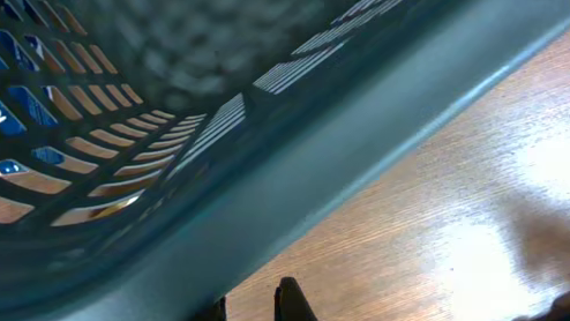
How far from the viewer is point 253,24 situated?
308mm

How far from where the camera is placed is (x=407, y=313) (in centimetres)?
37.1

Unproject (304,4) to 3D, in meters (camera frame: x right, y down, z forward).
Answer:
(0.015, -0.127, 0.308)

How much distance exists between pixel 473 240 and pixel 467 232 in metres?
0.010

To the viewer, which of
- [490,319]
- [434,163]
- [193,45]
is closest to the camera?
[193,45]

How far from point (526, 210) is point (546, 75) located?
12.6cm

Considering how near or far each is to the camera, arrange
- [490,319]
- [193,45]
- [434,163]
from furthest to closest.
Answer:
[490,319] → [434,163] → [193,45]

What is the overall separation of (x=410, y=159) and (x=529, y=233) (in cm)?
14.0

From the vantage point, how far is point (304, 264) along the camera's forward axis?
0.358 meters

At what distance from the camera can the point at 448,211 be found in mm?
359

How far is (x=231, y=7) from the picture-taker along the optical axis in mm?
303

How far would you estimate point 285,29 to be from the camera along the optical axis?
31.1cm

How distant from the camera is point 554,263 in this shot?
1.222 ft

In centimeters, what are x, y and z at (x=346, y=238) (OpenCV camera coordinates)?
(5.8, 7.4, 35.7)

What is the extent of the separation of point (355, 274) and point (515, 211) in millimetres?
163

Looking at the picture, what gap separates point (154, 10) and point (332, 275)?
0.283 meters

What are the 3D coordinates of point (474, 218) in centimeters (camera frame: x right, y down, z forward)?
(18.0, 5.6, 36.1)

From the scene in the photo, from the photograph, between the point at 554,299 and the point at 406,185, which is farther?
the point at 554,299

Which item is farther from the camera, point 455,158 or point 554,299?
point 554,299

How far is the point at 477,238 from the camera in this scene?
1.195 ft

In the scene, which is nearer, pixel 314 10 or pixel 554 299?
pixel 314 10

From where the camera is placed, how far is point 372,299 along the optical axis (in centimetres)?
36.7

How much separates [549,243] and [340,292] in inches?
8.19
